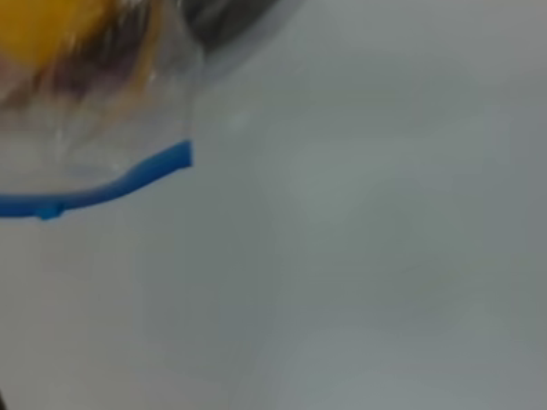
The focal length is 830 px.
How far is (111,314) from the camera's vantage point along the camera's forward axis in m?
0.421

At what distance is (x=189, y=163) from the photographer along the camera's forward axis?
412 mm

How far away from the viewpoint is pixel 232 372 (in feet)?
1.285

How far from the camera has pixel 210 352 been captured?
0.397m

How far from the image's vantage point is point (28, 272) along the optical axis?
44.2cm

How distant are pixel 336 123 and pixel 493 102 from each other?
0.234ft

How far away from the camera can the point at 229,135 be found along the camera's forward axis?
15.95 inches

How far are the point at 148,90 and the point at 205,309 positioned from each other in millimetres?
114

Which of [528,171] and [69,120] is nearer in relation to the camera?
[528,171]

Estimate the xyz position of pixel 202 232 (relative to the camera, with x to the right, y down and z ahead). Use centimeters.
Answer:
(-3.5, 1.3, 40.6)

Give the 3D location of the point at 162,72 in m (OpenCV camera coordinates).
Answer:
(-0.055, -0.066, 0.419)

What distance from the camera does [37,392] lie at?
434 millimetres

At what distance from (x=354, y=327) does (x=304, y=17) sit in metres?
0.147

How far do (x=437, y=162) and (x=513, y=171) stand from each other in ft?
0.107

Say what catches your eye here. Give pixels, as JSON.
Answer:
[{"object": "bag", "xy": [44, 50]}]

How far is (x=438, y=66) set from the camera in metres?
0.368
